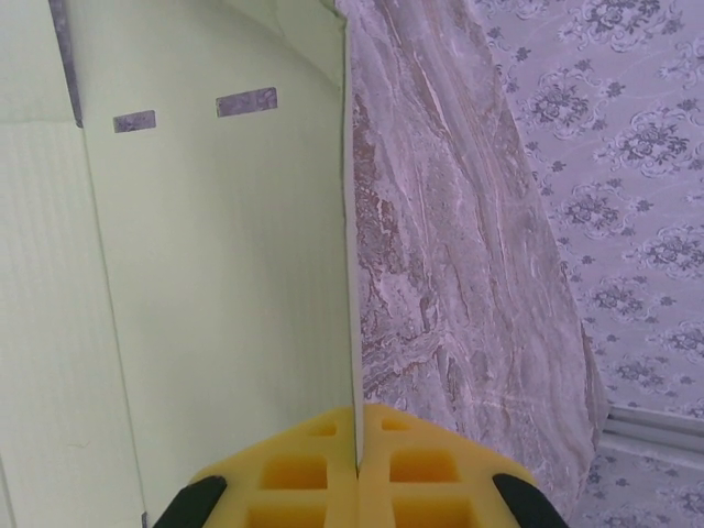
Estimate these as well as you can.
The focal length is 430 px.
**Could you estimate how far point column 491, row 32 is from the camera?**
401 millimeters, roughly.

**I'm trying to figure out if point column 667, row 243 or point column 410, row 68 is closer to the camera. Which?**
Point column 410, row 68, I think.

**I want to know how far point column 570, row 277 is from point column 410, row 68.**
About 327 millimeters, straight-line.

